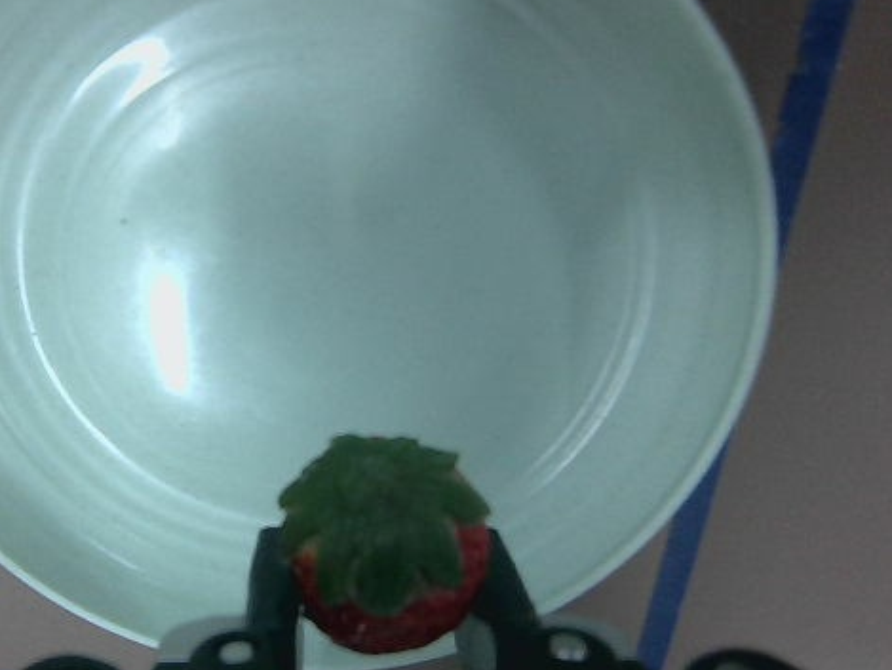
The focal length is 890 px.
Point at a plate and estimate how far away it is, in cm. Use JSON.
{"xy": [219, 189], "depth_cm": 19.8}
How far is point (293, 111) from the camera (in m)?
0.191
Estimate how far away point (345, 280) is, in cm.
20.9
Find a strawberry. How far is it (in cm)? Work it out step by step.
Location: (385, 535)
Endpoints: (284, 544), (487, 544)
Size in pixels = 487 − 284 = 203 px
Physical size ≈ 3.1 cm
Depth = focal length × physical size / size in pixels = 890 × 3.1 / 203 = 13.6 cm
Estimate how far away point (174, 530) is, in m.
0.237
